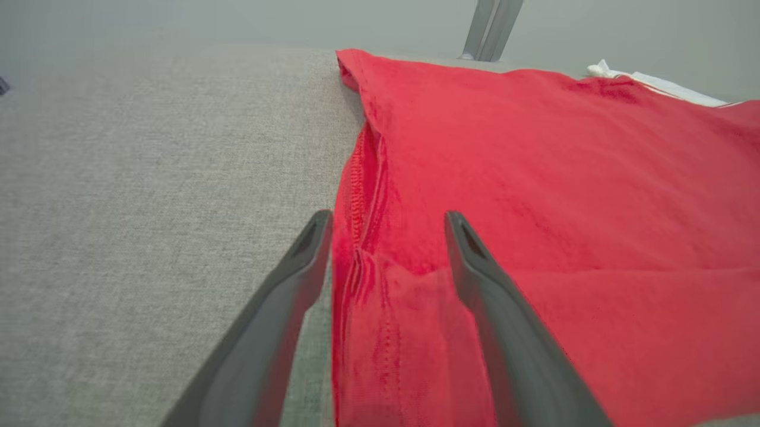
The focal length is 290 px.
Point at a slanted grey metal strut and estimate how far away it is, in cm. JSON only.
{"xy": [492, 26], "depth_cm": 53.0}
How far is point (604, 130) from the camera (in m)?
0.214
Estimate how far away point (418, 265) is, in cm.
13.1
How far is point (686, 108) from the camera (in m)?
0.250
